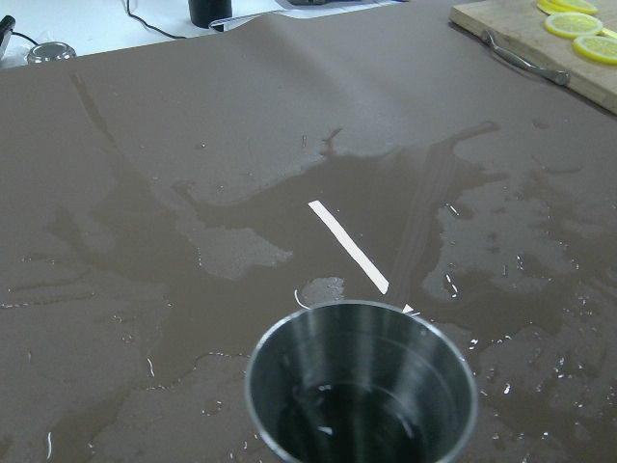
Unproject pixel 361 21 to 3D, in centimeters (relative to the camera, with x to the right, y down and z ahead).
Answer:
(6.2, -25.3, 53.3)

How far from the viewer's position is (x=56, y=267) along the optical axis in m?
0.26

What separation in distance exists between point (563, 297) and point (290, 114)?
249 millimetres

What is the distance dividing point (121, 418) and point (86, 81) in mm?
323

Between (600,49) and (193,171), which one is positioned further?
(600,49)

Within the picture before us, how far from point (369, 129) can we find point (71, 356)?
272 millimetres

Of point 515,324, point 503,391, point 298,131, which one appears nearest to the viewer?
point 503,391

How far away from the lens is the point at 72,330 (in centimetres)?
23.2

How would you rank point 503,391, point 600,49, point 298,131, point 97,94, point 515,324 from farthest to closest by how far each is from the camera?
point 600,49 > point 97,94 > point 298,131 > point 515,324 > point 503,391

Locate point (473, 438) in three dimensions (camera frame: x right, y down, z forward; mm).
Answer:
(76, 94, 205)

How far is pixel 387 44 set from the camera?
0.49m

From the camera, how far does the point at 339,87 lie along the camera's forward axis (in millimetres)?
421

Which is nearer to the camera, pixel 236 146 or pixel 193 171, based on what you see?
pixel 193 171

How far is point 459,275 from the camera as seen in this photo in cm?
27.2

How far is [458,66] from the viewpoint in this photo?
46.6cm

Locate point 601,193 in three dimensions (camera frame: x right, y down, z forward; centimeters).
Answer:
(21.8, -3.0, 33.3)

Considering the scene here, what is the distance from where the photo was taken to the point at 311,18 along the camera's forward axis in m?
0.53

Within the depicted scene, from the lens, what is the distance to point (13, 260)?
261 millimetres

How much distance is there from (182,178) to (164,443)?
18.1 cm

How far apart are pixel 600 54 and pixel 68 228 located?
1.655ft

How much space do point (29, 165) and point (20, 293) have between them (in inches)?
4.71

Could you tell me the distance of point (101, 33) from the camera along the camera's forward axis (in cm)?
71.9

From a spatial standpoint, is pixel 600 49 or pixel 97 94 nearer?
pixel 97 94
